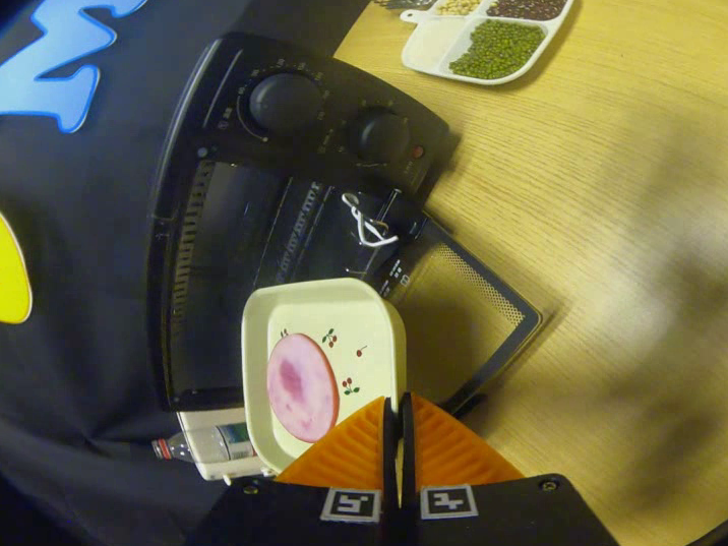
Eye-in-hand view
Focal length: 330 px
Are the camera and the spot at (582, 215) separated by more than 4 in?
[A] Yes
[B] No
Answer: [A] Yes
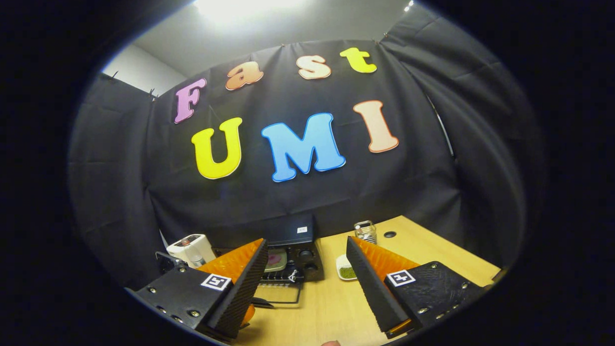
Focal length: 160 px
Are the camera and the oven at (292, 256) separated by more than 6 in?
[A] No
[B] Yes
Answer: [B] Yes
